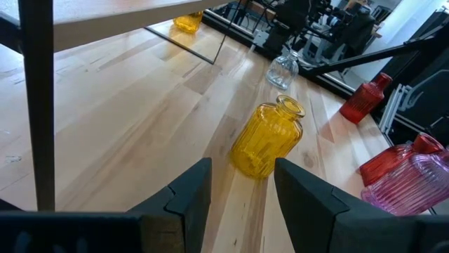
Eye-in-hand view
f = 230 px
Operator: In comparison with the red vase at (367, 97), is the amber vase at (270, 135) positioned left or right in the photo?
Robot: left
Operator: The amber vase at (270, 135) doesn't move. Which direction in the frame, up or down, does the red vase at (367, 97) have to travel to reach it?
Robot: down
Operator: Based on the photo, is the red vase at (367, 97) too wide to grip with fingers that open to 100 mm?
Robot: nope
